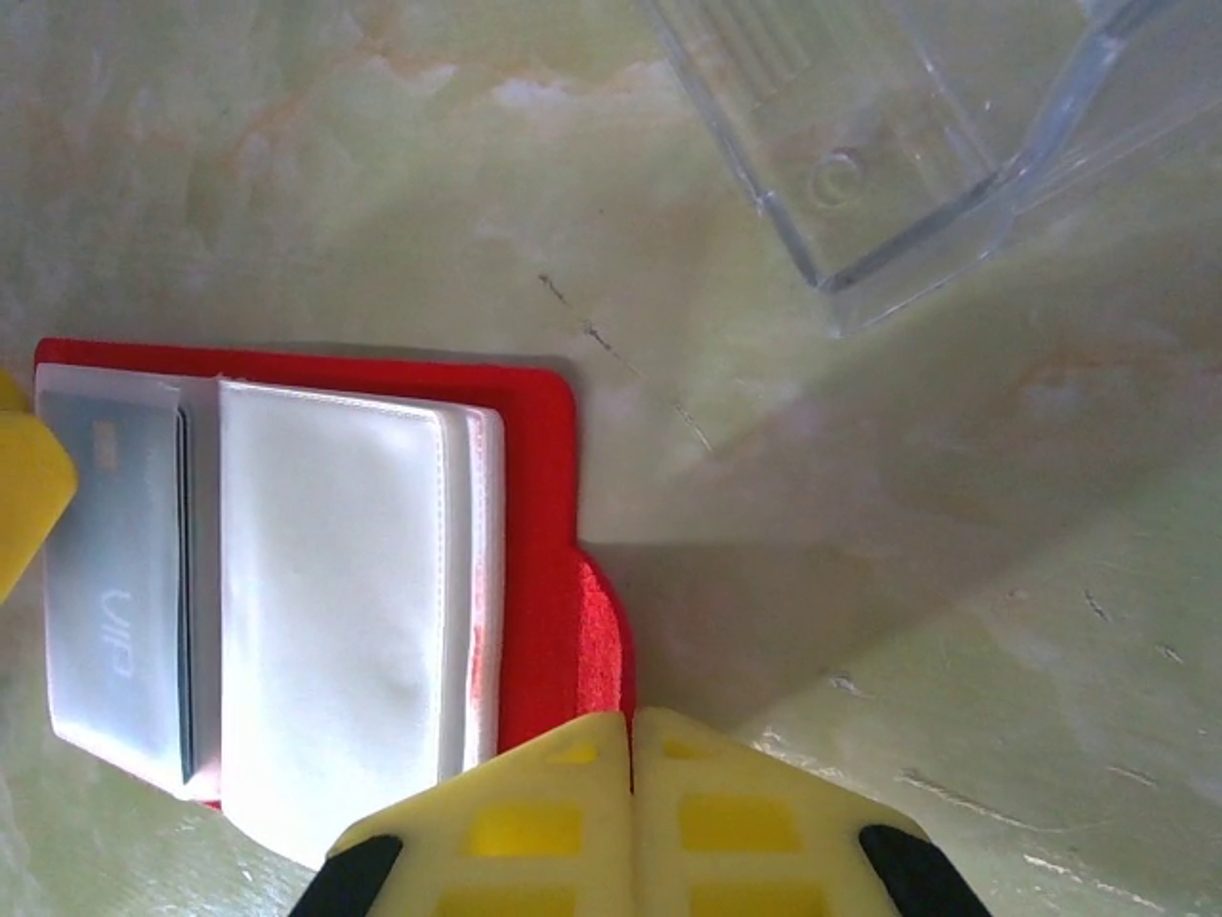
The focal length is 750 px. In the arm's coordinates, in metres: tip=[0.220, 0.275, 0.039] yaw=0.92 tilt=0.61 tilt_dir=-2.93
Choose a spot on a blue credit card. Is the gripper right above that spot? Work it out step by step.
Blue credit card: at (117, 549)
Going straight down, the gripper lands at: (710, 681)
Offset right in the picture ≈ -0.139 m
Offset up in the picture ≈ 0.015 m
Picture right, in the arm's axes = (cos(yaw), sin(yaw)) = (cos(0.92), sin(0.92)) = (0.606, 0.796)
Picture up, in the arm's axes = (-sin(yaw), cos(yaw)) = (-0.796, 0.606)
Move = offset right · picture right + offset up · picture up = -0.139 · (0.606, 0.796) + 0.015 · (-0.796, 0.606) = (-0.096, -0.102) m
New position = tip + move = (0.220, 0.275) + (-0.096, -0.102) = (0.124, 0.173) m
Distance to move = √((-0.096)² + (-0.102)²) = 0.140 m
Lined up (within 0.02 m)? 0.140 ≥ 0.02, so no
